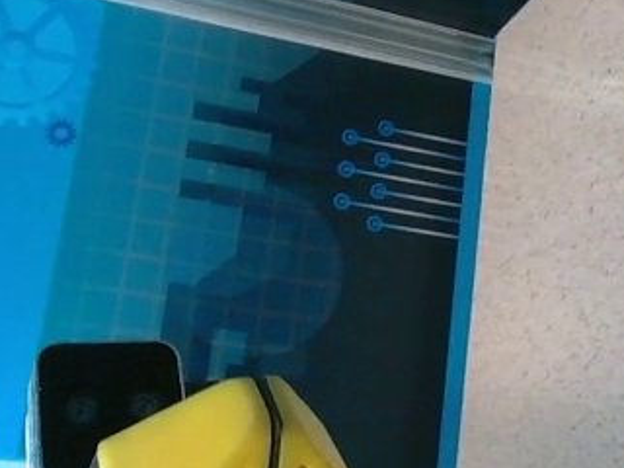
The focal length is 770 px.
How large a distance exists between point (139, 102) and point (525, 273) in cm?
43.4

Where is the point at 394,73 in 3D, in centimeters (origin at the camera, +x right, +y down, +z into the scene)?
(9.6, -18.3, 87.2)

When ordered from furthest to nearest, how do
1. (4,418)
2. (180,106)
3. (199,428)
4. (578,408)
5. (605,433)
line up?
(180,106) > (4,418) > (578,408) > (605,433) > (199,428)

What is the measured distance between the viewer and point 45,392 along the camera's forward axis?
21.7cm

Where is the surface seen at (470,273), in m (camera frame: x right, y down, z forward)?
(0.171, 0.043, 0.807)

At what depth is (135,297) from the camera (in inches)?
30.58

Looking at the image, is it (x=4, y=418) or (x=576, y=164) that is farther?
(x=4, y=418)

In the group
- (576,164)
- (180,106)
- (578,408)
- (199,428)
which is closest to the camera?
(199,428)

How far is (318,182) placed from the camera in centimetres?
83.4

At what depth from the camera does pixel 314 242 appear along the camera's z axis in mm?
822

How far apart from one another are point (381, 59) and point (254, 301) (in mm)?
305

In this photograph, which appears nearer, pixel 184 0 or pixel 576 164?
pixel 576 164

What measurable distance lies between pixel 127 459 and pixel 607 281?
43.3cm

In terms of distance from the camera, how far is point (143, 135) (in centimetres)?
80.8

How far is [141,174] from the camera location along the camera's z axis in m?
0.800

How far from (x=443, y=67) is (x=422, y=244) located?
20.5 centimetres

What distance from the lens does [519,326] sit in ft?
2.086

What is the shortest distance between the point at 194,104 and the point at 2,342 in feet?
0.995

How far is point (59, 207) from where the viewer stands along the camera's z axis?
2.553ft

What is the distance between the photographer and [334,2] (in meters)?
0.835

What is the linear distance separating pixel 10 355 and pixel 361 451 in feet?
1.174

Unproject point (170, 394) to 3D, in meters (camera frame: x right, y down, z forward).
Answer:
(-0.042, 0.048, 0.231)

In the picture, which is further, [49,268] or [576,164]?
[49,268]
